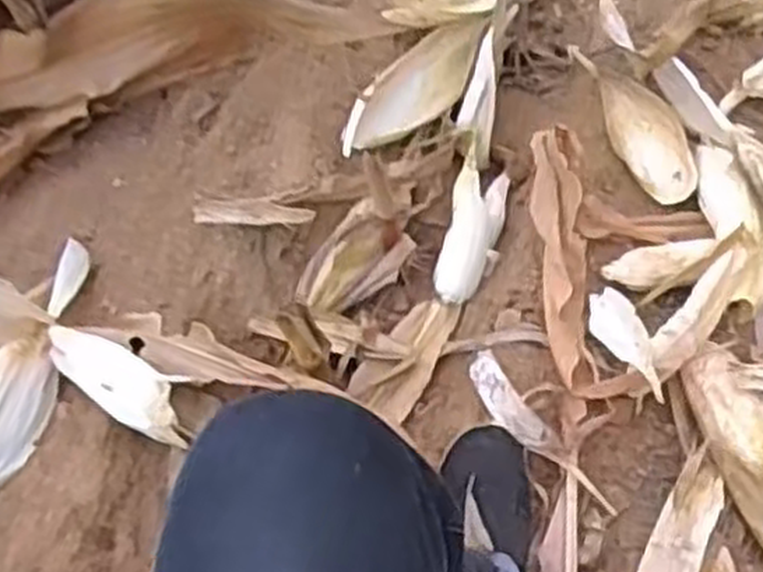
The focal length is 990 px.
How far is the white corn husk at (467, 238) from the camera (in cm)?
109.7
